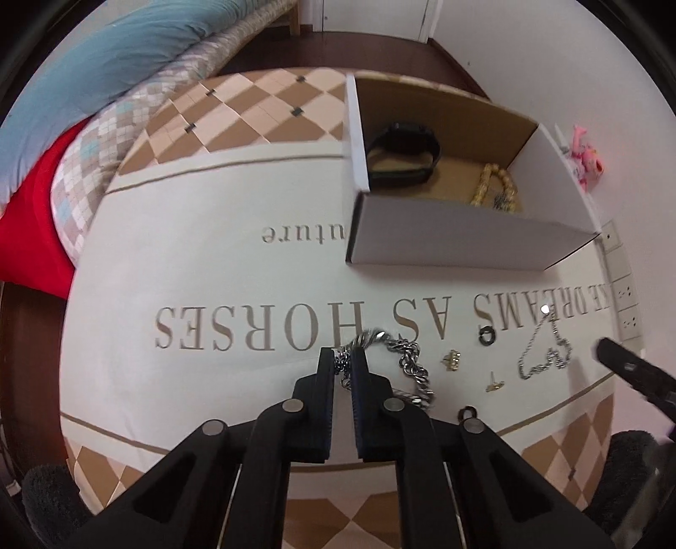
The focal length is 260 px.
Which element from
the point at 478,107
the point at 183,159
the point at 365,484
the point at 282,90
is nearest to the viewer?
the point at 365,484

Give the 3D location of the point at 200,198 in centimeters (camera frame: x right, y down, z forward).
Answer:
(-11.2, -7.1, 17.9)

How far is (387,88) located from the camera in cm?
14.6

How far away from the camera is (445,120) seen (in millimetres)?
168

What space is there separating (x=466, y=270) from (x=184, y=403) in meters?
0.213

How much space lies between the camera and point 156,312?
0.487ft

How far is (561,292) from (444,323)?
137 mm

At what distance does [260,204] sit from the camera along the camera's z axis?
0.179 meters

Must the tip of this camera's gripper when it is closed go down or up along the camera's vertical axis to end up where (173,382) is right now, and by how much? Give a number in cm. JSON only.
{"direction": "down", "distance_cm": 2.7}

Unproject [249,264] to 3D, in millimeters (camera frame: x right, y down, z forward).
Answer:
(-59, -15, 164)

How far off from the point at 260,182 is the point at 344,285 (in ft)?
0.352

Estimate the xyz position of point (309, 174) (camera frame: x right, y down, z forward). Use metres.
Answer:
(-0.024, -0.089, 0.191)

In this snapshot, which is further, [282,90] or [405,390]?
[282,90]

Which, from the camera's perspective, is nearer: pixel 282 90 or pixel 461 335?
pixel 461 335

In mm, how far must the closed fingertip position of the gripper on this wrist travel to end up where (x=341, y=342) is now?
21

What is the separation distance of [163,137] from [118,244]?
0.139 metres

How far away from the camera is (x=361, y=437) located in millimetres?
65

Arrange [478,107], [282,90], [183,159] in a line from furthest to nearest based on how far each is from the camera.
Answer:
[282,90] > [183,159] > [478,107]

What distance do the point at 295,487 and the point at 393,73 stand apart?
63.77 inches

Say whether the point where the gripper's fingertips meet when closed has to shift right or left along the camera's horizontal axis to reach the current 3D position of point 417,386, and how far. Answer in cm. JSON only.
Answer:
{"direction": "right", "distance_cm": 4.7}

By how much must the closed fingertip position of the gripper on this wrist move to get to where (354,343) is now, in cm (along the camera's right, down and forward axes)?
(0.9, -0.2, 2.1)

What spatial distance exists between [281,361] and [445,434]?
0.105m

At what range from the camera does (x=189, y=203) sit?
0.583 feet

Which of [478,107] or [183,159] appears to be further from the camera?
[183,159]

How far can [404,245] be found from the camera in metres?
0.143

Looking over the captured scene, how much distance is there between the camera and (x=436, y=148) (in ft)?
0.596

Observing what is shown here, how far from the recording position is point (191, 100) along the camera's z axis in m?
0.231
